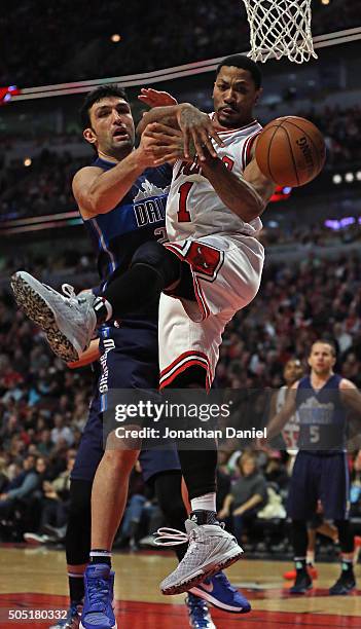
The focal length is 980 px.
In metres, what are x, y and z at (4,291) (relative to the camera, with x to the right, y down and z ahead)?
(-3.40, -0.45, 19.02)

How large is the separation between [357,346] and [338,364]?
598mm

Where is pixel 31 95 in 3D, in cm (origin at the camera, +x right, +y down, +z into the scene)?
(-114, -168, 753)

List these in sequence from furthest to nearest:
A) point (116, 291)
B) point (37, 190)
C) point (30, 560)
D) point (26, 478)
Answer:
1. point (37, 190)
2. point (26, 478)
3. point (30, 560)
4. point (116, 291)

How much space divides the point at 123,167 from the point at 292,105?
17.2 meters

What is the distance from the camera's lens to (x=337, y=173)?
1955 cm

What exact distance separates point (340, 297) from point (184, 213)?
12498 mm

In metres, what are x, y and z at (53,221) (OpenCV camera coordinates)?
(-2.21, -1.63, 17.22)

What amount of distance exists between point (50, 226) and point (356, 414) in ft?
36.9

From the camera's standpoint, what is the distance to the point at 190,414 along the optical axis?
394 centimetres

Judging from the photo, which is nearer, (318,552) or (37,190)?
(318,552)

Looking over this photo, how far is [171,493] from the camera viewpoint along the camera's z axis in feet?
14.4

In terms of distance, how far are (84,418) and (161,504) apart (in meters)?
8.89

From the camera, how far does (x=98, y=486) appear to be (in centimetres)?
418

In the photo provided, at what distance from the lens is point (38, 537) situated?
1152 centimetres

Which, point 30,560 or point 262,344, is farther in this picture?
point 262,344

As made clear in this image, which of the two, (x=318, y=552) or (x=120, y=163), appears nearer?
(x=120, y=163)

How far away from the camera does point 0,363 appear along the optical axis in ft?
56.1

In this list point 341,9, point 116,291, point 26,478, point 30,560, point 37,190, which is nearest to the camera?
point 116,291

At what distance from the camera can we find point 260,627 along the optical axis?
4.73 m

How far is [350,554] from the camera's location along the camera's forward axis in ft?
24.1

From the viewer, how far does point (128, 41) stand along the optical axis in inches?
761

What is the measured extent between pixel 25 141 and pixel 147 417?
1338cm
